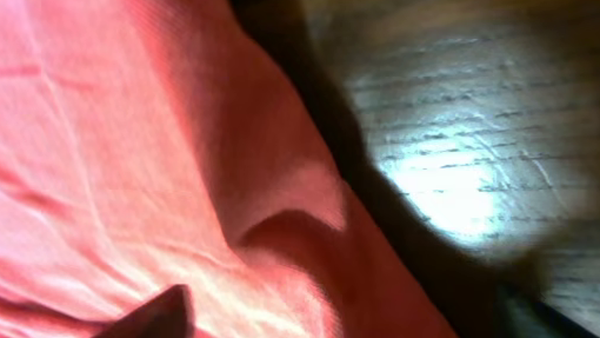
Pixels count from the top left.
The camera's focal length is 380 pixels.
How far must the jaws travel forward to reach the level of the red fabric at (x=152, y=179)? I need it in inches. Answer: 1.6 in.
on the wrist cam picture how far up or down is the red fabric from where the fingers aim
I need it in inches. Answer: Up by 0.7 in.
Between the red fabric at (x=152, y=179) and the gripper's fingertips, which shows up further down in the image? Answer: The gripper's fingertips.
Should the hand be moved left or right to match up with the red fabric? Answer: Left.
